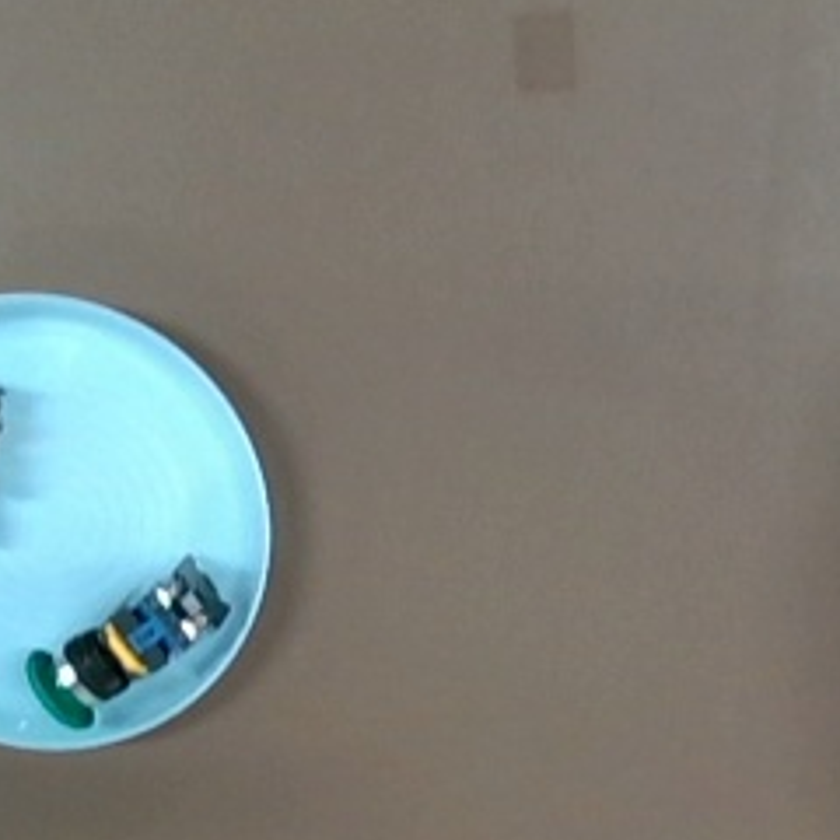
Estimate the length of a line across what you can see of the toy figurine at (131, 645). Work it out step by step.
Physical span ≈ 8.4 cm
Edges: (40, 702), (219, 592)
Span in pixels = √((219 - 40)² + (702 - 592)²) = 210 px
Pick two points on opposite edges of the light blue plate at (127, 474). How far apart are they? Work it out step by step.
Physical span ≈ 18.5 cm
Edges: (42, 295), (42, 750)
Span in pixels = 750 - 295 = 455 px
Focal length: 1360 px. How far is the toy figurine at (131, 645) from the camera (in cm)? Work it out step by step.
Distance from the camera = focal length × physical span / span in pixels = 1360 × 8.4 / 210 = 54.4 cm
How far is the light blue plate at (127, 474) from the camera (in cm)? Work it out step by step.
Distance from the camera = focal length × physical span / span in pixels = 1360 × 18.5 / 455 = 55.3 cm
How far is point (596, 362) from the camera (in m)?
0.554
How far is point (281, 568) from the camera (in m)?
0.569
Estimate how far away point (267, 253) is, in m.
0.543
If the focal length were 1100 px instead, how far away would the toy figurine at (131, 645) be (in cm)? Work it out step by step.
Distance from the camera = focal length × physical span / span in pixels = 1100 × 8.4 / 210 = 44.0 cm
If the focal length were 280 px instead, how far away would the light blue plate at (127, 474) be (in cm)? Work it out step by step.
Distance from the camera = focal length × physical span / span in pixels = 280 × 18.5 / 455 = 11.4 cm
